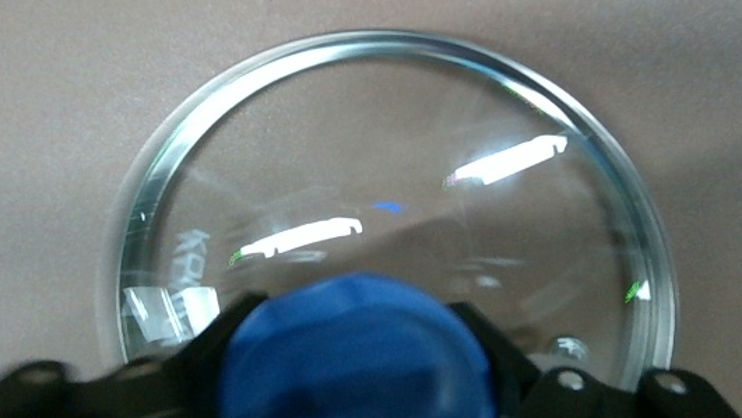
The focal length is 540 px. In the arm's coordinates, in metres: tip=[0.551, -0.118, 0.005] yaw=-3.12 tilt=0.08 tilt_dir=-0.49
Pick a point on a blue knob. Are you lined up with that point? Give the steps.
Blue knob: at (357, 371)
Going straight down, the gripper lands at: (360, 335)
Gap right in the image ≈ 0.005 m
Gap up in the image ≈ 0.012 m, after correcting for the viewing angle (in raw pixels, the point is below the landing spot)
Image right, in the arm's axes = (cos(yaw), sin(yaw)) = (cos(-3.12), sin(-3.12)) = (-1.000, -0.022)
Image up, in the arm's axes = (-sin(yaw), cos(yaw)) = (0.022, -1.000)
Move = gap right · image right + gap up · image up = 0.005 · (-1.000, -0.022) + 0.012 · (0.022, -1.000) = (-0.005, -0.012) m
Goal = tip + move = (0.551, -0.118) + (-0.005, -0.012) = (0.546, -0.130) m
Distance to move = √((-0.005)² + (-0.012)²) = 0.013 m
Lined up (within 0.02 m)? 0.013 < 0.02, so yes
